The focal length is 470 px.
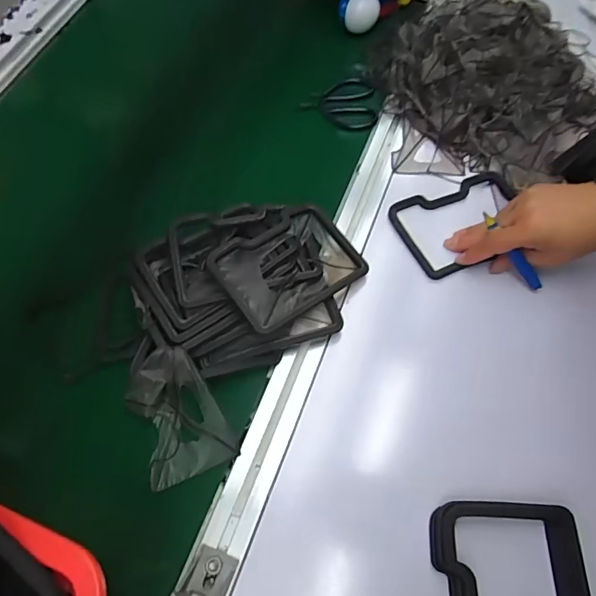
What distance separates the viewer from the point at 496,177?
1.822 ft

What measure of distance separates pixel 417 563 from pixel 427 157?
0.523 metres

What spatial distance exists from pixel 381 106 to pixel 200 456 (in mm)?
484

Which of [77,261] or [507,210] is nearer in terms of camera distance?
[507,210]

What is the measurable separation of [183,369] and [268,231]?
0.164 meters

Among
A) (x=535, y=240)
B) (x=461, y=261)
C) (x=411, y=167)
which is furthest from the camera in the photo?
(x=411, y=167)

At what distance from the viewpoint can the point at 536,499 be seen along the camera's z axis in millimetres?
669

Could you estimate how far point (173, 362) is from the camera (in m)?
0.435

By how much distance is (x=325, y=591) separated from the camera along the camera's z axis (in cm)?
57.4

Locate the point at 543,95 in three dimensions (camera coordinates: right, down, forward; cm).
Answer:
(30.0, -24.7, 57.4)

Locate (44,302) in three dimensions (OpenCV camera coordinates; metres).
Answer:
(-0.420, 0.007, 0.781)

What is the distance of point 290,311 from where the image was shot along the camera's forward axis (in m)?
0.455

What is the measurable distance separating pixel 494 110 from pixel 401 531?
0.568 m

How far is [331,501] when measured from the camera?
0.678 m

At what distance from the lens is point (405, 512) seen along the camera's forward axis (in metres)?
0.674

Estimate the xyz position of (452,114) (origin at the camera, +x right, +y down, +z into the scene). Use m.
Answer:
(0.186, -0.221, 0.567)

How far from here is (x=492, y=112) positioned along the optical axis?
57.7cm

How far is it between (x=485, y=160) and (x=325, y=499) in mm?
506

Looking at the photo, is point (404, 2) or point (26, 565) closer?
point (26, 565)

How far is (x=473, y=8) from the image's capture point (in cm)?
63.0

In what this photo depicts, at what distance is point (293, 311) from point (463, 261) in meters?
0.195

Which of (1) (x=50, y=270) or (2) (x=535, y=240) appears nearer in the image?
(2) (x=535, y=240)

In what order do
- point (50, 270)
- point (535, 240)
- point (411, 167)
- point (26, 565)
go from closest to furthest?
point (26, 565) < point (535, 240) < point (411, 167) < point (50, 270)
